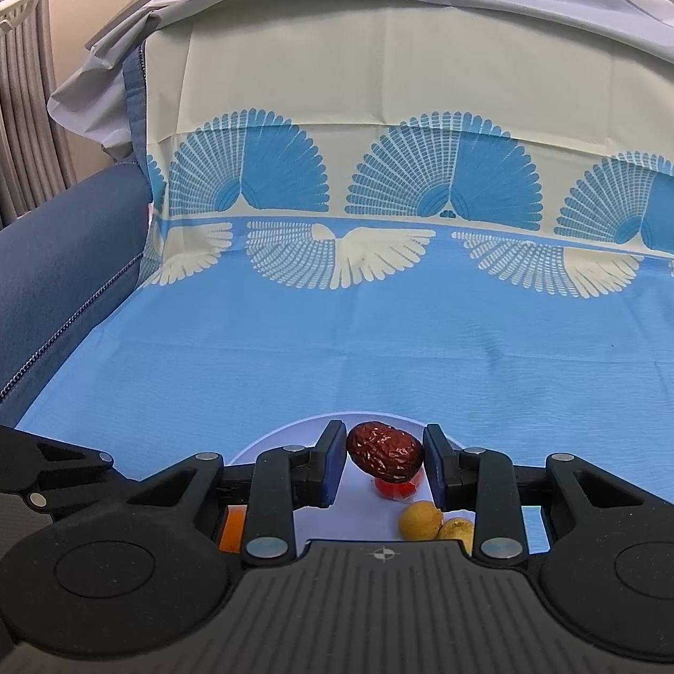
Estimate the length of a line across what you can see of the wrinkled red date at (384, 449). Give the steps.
True size ~ 1.8 cm
Edge pixels: (374, 476), (393, 427)
Size in pixels = sqrt((393 - 374)**2 + (476 - 427)**2) = 53 px
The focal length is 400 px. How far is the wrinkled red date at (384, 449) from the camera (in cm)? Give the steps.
Depth = focal length * true size / size in pixels = 400 * 1.8 / 53 = 13.6 cm
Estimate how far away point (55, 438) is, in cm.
29.0
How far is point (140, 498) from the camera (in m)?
0.069
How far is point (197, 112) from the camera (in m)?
0.489
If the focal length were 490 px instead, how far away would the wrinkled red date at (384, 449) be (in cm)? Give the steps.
Depth = focal length * true size / size in pixels = 490 * 1.8 / 53 = 16.6 cm
